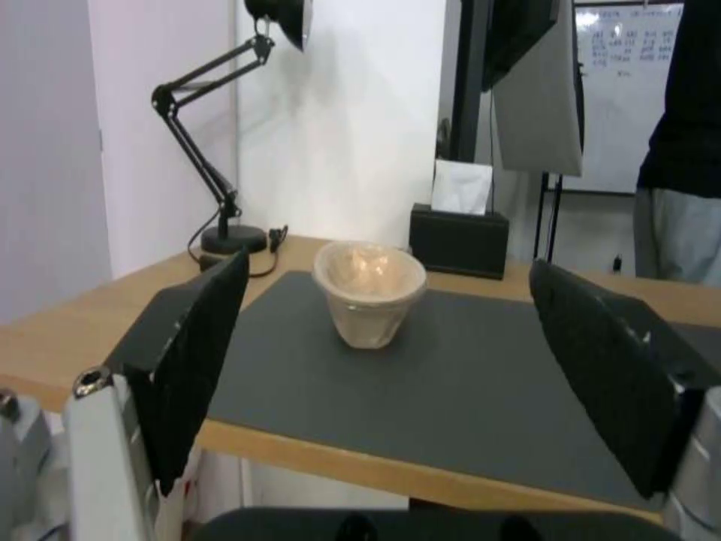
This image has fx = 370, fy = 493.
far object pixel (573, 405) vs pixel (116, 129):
Pixel (116, 129)
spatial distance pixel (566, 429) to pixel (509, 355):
4.8 inches
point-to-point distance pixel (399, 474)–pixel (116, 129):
42.6 inches
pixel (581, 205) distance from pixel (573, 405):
105.2 inches
